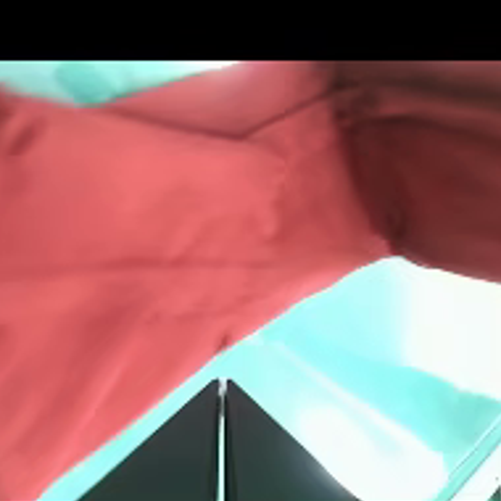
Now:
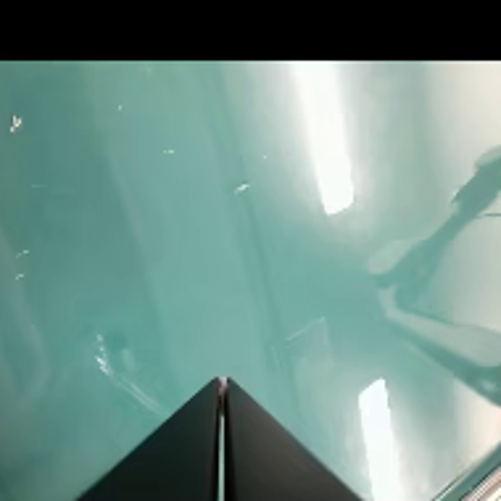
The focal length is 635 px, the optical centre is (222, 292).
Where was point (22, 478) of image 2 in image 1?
out of view
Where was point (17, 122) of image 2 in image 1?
out of view
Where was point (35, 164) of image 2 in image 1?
out of view
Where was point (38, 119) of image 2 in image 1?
out of view
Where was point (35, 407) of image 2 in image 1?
out of view
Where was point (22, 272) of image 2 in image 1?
out of view
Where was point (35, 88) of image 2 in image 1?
out of view
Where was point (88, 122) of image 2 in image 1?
out of view
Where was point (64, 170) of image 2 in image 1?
out of view
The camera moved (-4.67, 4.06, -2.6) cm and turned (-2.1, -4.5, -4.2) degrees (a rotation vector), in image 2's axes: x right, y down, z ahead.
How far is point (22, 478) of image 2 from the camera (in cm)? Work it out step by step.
In image 1: out of view, so can't triangulate
Depth by eye ≈ 35.4 cm
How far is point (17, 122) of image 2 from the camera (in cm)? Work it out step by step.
In image 1: out of view, so can't triangulate
Depth by eye ≈ 30.3 cm
